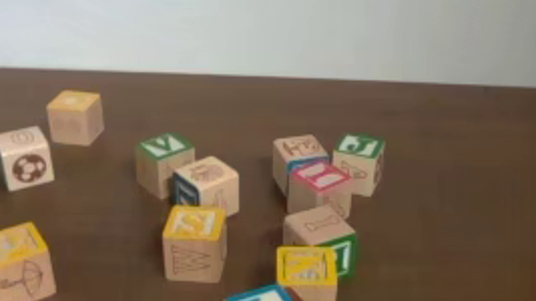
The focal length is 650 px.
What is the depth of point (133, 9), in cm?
59.4
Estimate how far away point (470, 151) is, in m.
0.521
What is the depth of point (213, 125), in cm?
53.6
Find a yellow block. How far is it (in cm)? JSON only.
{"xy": [304, 263], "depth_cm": 33.8}
